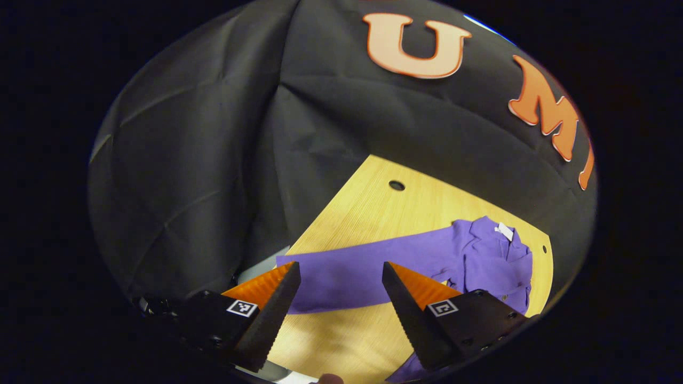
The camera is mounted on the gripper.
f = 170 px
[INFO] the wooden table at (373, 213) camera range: 430 mm
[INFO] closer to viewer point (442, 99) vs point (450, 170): point (442, 99)
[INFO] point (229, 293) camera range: 77 mm
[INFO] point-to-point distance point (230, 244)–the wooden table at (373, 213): 568 mm
